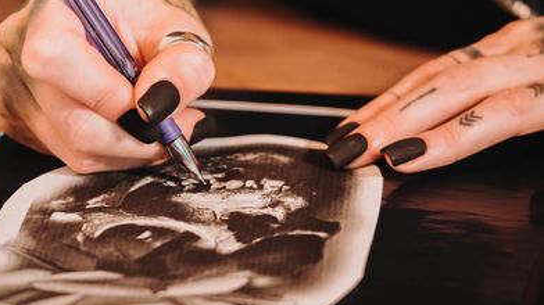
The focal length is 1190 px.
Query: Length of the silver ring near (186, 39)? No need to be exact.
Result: Roughly 20 millimetres at its longest.
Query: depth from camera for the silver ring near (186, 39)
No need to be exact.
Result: Roughly 471 millimetres from the viewpoint.
